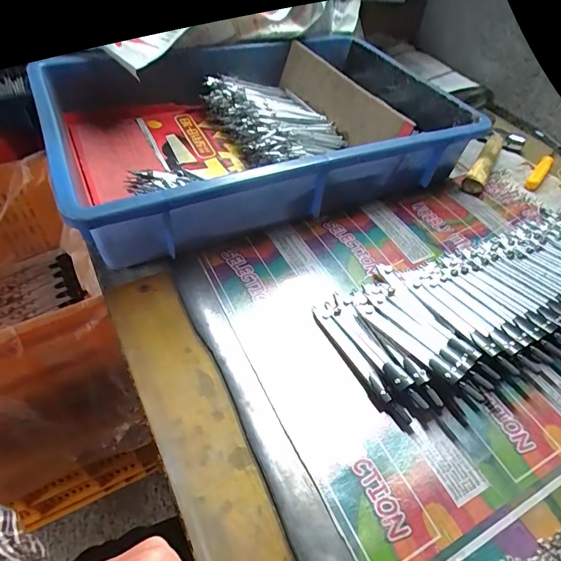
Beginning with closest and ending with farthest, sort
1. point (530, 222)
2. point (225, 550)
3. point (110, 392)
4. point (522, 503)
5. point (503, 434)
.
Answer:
1. point (225, 550)
2. point (522, 503)
3. point (503, 434)
4. point (530, 222)
5. point (110, 392)

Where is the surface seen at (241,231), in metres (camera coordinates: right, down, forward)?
(-0.037, -0.046, 0.370)

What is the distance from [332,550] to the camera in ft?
0.726

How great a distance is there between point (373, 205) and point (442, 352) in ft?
0.634

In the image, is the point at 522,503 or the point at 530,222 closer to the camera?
the point at 522,503

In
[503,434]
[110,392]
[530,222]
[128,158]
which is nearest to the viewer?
[503,434]

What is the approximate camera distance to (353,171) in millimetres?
378

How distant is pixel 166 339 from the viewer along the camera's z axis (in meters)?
0.307

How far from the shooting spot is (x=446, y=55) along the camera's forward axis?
651 millimetres

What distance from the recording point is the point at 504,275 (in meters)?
0.355

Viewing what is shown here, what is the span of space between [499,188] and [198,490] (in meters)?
0.459

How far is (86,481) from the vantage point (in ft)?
2.380

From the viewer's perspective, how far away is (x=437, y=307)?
1.063 ft

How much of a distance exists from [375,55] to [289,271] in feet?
1.136

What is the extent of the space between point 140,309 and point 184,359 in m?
0.066

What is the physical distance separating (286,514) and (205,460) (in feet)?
0.196

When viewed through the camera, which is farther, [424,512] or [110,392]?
[110,392]

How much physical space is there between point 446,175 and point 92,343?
0.483 m

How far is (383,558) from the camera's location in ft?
0.732

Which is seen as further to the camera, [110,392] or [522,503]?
[110,392]

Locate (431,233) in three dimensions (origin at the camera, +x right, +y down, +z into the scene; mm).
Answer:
(158, -49, 415)

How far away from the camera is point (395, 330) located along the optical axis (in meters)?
0.308

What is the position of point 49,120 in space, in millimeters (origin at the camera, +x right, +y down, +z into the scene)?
(-218, -151, 372)
